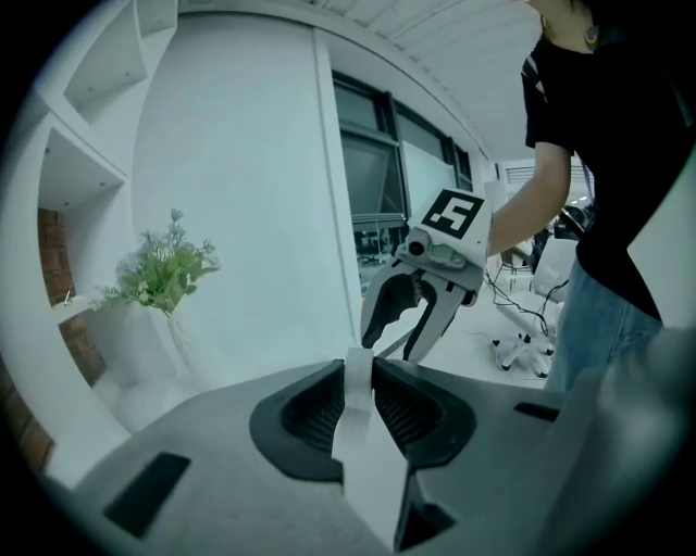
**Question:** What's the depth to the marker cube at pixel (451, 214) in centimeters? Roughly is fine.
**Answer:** about 15 cm

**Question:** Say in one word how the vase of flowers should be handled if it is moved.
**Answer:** Gently

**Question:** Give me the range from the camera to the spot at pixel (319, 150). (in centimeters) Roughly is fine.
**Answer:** about 72 cm

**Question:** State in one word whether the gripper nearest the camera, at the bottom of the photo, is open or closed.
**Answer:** Closed

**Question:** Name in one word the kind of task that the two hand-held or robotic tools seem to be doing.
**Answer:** Manipulation

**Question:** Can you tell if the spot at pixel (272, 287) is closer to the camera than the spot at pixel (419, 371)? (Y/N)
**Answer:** N

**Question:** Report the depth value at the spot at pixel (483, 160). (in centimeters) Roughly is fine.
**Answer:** about 270 cm

